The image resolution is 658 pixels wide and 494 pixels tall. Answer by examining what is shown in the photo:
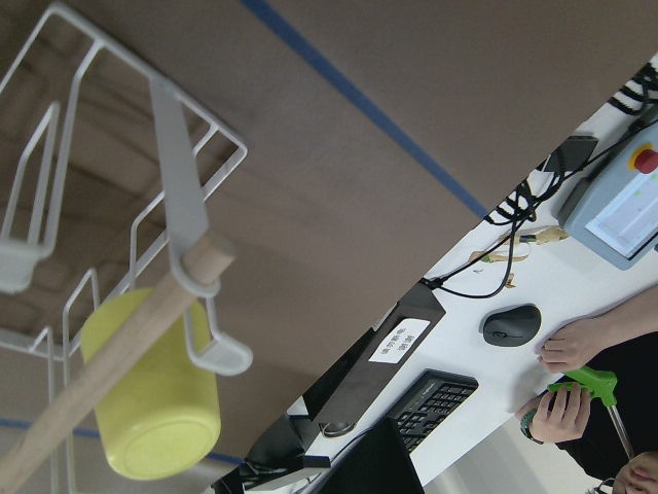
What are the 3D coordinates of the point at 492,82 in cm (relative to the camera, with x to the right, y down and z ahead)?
(12.4, -12.4, 36.2)

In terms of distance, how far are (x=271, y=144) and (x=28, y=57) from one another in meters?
0.148

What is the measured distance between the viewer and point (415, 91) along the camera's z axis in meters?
0.345

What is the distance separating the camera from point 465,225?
0.453 meters

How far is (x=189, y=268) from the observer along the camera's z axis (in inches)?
6.25

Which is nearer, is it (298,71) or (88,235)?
(298,71)

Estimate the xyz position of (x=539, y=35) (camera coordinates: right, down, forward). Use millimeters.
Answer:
(154, -155, 350)

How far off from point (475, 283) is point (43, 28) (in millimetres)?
600

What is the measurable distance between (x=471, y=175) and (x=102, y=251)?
0.995 feet

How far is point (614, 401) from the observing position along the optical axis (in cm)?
92.7

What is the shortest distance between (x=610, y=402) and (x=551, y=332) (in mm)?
213

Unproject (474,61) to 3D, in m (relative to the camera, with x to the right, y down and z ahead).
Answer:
(0.105, -0.134, 0.346)

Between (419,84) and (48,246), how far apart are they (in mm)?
269

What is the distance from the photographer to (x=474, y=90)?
1.185 feet

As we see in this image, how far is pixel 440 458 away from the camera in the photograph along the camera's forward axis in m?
1.062

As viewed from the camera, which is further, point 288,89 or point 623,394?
point 623,394

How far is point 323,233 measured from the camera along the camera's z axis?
0.401m

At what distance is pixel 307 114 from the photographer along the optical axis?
0.329m

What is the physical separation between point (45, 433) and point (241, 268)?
0.221m

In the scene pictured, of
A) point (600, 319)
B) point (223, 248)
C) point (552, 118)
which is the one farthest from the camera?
point (600, 319)

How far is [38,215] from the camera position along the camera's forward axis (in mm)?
192

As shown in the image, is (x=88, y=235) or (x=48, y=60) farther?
(x=88, y=235)

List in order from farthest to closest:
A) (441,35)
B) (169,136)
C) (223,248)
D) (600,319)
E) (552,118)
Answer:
1. (600,319)
2. (552,118)
3. (441,35)
4. (169,136)
5. (223,248)
